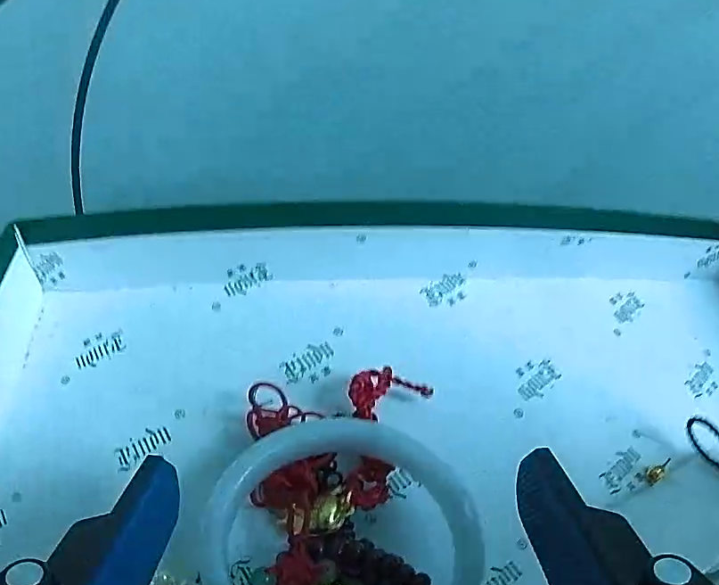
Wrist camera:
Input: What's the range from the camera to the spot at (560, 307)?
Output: 19.6cm.
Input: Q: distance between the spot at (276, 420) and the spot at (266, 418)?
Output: 0.3cm.
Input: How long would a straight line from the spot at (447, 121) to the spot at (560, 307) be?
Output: 8.7cm.
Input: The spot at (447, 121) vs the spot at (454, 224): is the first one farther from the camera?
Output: Yep.
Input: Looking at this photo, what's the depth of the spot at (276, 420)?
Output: 14.6cm.
